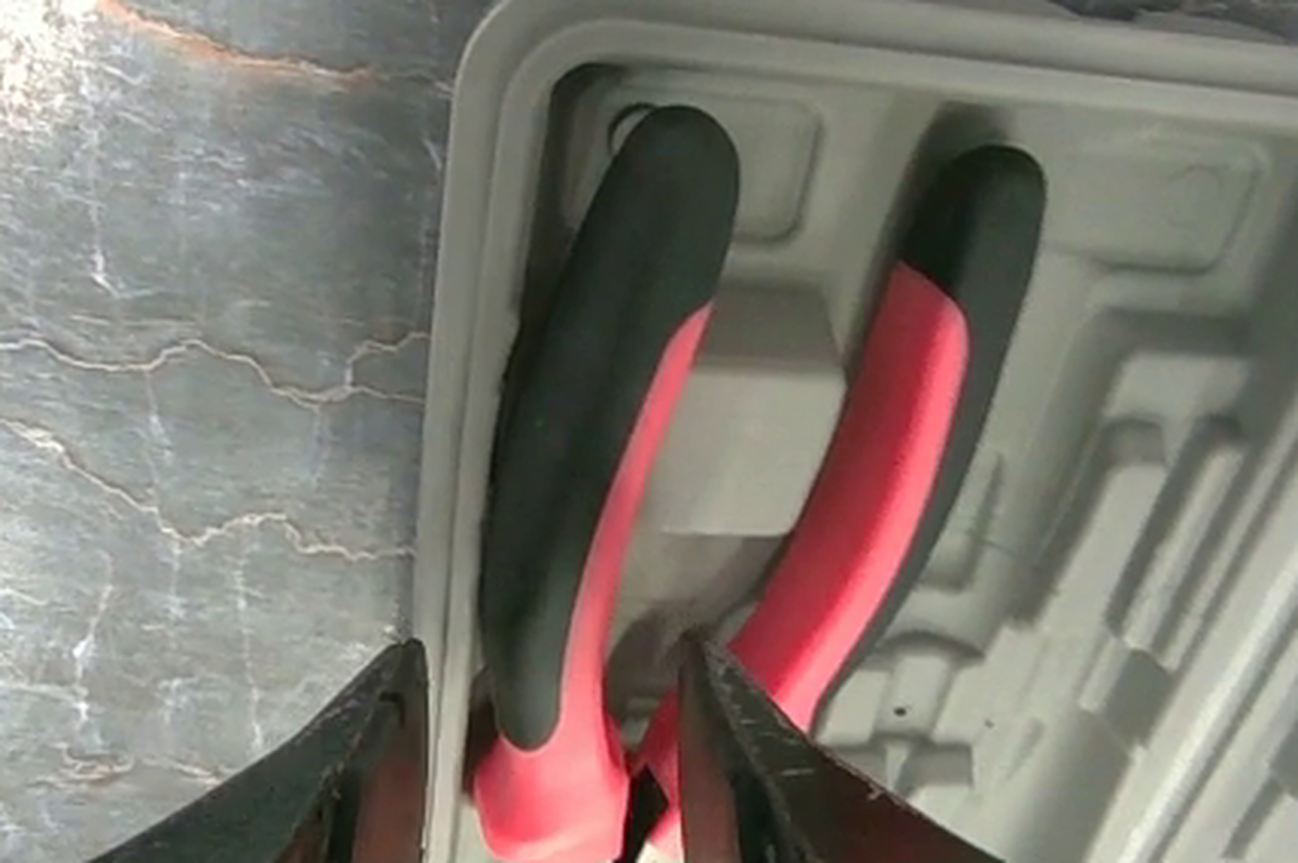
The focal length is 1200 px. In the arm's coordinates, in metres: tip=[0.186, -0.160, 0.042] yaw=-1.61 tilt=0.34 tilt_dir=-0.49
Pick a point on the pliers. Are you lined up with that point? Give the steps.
Pliers: at (597, 375)
Spot straight below the gripper: (542, 648)
Offset right in the picture ~ 0.007 m
Offset up in the picture ~ 0.037 m
Picture right, in the arm's axes = (cos(yaw), sin(yaw)) = (cos(-1.61), sin(-1.61)) = (-0.039, -0.999)
Picture up, in the arm's axes = (-sin(yaw), cos(yaw)) = (0.999, -0.039)
Move = offset right * picture right + offset up * picture up = 0.007 * (-0.039, -0.999) + 0.037 * (0.999, -0.039) = (0.037, -0.008) m
Goal = tip + move = (0.186, -0.160) + (0.037, -0.008) = (0.223, -0.168) m
Distance to move = sqrt(0.037**2 + (-0.008)**2) = 0.038 m
Lined up (within 0.02 m)? 0.038 >= 0.02, so no
